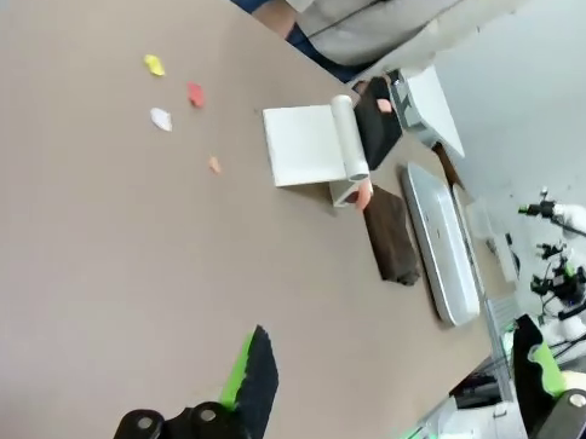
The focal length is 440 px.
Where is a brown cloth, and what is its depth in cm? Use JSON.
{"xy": [384, 214], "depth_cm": 74.2}
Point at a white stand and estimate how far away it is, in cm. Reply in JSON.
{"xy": [314, 142], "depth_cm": 52.3}
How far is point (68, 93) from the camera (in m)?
0.280
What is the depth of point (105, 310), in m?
0.255
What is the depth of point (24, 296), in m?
0.205
